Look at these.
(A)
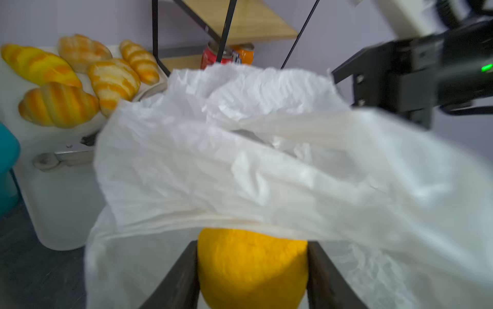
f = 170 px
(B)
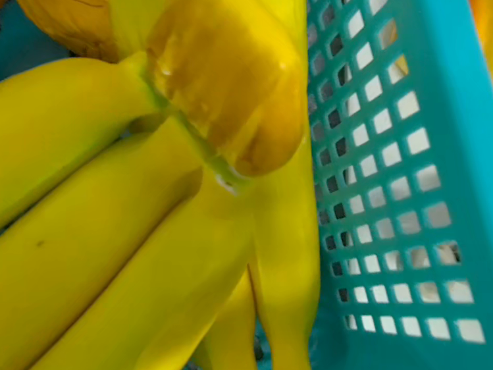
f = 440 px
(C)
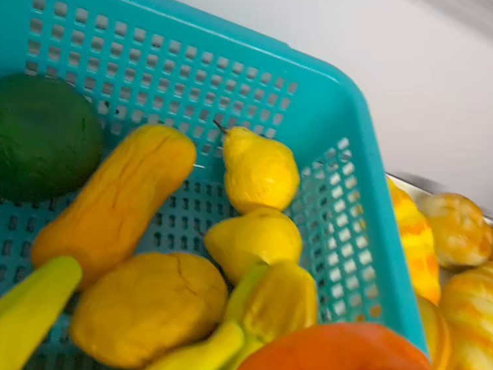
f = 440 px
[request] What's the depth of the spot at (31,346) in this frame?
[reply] Approx. 8.1 inches
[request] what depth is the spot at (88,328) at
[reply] Approx. 9.4 inches
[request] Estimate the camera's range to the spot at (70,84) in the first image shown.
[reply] Approx. 12.1 inches
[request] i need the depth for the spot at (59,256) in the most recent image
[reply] Approx. 9.8 inches
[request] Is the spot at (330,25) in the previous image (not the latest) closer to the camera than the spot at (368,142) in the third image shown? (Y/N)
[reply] Y
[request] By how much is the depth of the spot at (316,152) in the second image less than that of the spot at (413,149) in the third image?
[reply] 10.1 inches
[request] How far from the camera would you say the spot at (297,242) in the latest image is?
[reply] Approx. 11.7 inches
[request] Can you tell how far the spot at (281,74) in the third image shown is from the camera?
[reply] Approx. 12.4 inches
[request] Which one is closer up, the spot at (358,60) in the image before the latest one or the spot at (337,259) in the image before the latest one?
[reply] The spot at (358,60) in the image before the latest one
